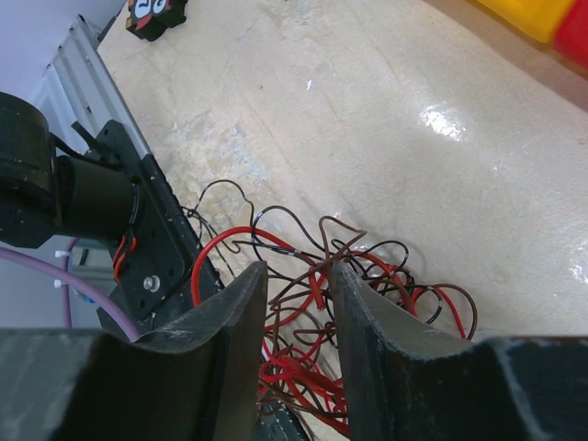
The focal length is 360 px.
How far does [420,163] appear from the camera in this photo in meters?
0.206

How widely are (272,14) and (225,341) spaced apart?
0.287m

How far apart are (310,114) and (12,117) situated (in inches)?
7.47

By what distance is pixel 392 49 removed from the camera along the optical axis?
0.226 m

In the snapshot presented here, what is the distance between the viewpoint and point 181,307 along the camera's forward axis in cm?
27.7

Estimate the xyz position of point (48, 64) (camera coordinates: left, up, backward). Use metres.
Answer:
(0.333, 0.212, -0.469)

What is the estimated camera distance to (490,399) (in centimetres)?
3.0

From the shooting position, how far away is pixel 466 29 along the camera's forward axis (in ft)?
0.670

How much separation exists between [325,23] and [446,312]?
0.690ft

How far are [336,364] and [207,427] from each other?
16.1 cm

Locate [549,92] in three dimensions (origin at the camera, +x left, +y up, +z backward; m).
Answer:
(-0.124, 0.067, -0.178)

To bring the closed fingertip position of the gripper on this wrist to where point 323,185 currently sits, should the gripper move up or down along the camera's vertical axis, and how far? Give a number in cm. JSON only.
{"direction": "up", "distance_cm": 4.5}

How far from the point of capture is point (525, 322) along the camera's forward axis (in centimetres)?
16.8

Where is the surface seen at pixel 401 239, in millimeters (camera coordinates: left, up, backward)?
(-57, -7, -204)

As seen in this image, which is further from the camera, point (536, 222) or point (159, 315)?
point (159, 315)

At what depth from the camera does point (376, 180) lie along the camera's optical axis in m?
0.218

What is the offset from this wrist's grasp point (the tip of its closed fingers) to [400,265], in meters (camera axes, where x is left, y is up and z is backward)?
(-0.056, -0.004, -0.051)

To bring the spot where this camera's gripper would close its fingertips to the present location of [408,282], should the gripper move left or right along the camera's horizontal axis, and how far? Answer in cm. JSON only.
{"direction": "right", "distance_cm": 6.0}

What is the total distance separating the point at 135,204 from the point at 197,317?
0.809 feet

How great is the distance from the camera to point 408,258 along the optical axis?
20.1cm

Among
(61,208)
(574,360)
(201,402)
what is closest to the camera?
(574,360)

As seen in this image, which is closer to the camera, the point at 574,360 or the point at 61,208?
the point at 574,360

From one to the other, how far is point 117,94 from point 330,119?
0.266 metres

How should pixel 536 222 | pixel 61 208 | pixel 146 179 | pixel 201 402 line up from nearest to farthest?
pixel 201 402 < pixel 536 222 < pixel 61 208 < pixel 146 179

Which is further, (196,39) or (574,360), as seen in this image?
(196,39)

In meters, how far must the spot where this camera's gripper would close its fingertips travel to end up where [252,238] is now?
0.111

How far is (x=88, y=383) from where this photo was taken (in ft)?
0.101
